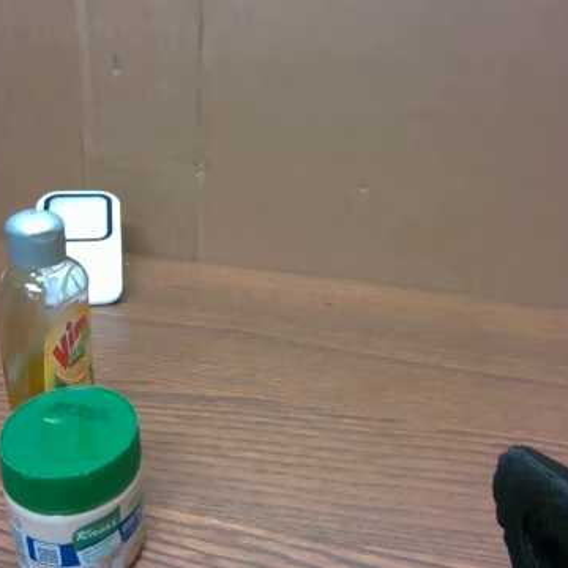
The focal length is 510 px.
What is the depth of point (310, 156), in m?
0.573
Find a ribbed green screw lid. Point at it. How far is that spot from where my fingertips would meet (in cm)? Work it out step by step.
Where the fingertips would meet: at (249, 469), depth ≈ 9.5 cm
Ribbed green screw lid: at (71, 431), depth ≈ 24.6 cm
Ahead = object depth − fingertip depth = 24.6 − 9.5 = 15.1 cm
Right of the fingertips ≈ -8.6 cm
Down from the fingertips ≈ 3.7 cm
Distance = √(ahead² + right² + down²) = √(15.1² + (-8.6)² + 3.7²) = 17.8 cm
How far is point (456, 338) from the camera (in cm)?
51.3
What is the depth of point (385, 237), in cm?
59.4
